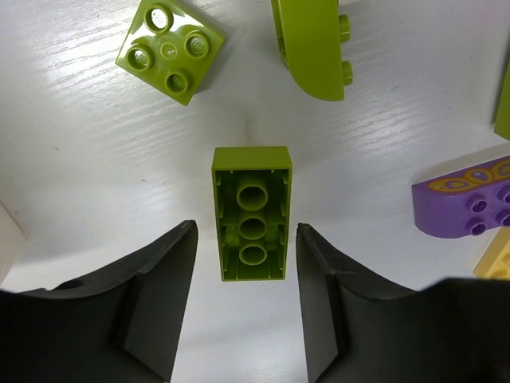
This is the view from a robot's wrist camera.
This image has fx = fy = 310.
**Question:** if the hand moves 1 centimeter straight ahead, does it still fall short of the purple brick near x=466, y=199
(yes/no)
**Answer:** Yes

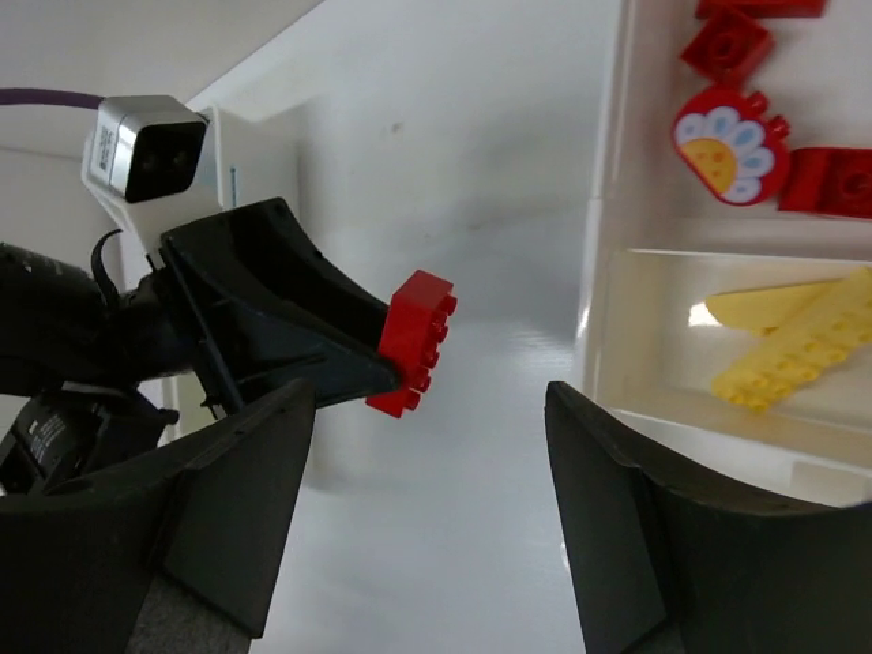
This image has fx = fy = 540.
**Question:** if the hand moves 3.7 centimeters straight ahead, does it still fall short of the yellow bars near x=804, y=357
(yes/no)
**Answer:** Yes

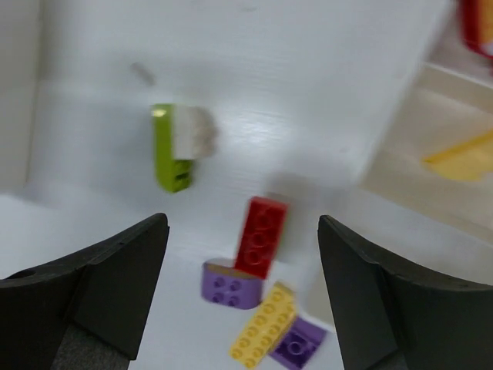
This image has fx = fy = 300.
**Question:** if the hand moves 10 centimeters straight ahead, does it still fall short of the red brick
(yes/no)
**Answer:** No

